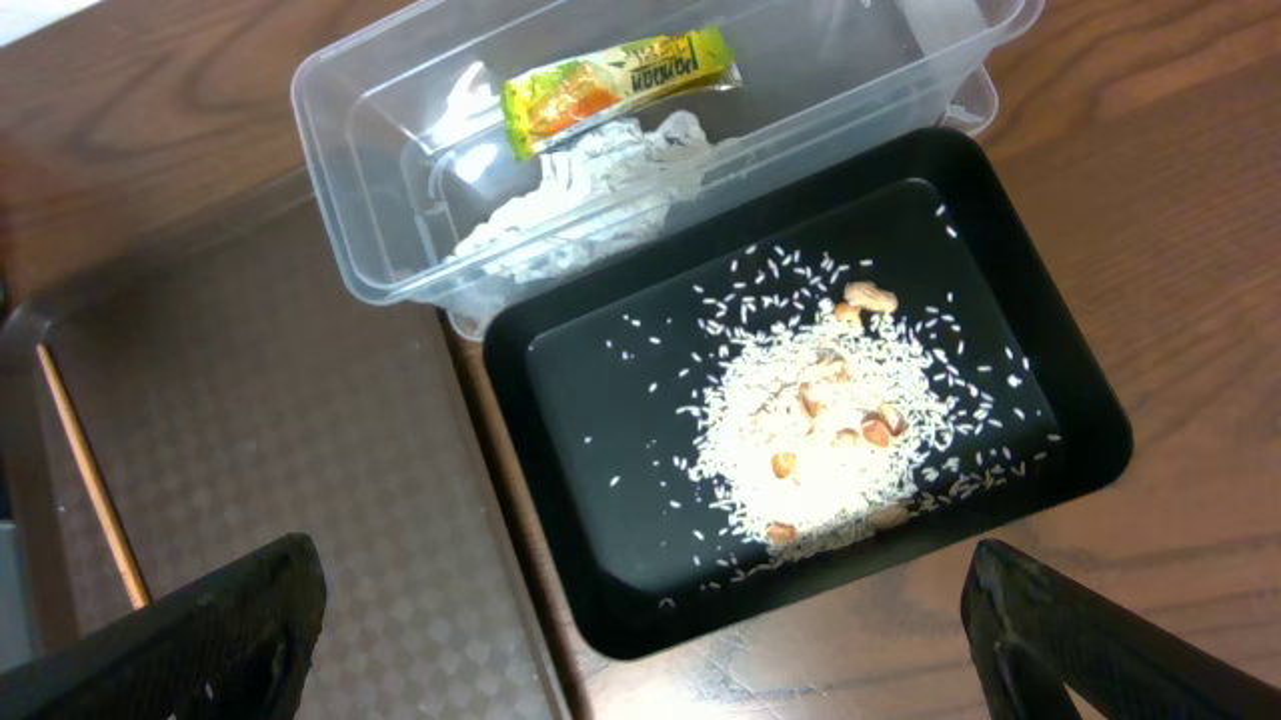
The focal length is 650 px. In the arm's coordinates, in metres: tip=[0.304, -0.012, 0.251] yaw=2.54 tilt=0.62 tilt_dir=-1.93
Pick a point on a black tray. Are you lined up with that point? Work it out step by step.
Black tray: pixel (905, 209)
Spot straight below the gripper: (718, 505)
Offset right in the picture ≈ 0.105 m
Offset up in the picture ≈ 0.160 m
Picture right, in the arm's axes = (cos(yaw), sin(yaw)) = (cos(2.54), sin(2.54)) = (-0.824, 0.566)
Picture up, in the arm's axes = (-sin(yaw), cos(yaw)) = (-0.566, -0.824)
Move = offset right × picture right + offset up × picture up = 0.105 × (-0.824, 0.566) + 0.160 × (-0.566, -0.824) = (-0.177, -0.072) m
Goal = tip + move = (0.304, -0.012) + (-0.177, -0.072) = (0.127, -0.084) m
Length of the move = √((-0.177)² + (-0.072)²) = 0.191 m
Lined up (within 0.02 m)? 0.191 ≥ 0.02, so no
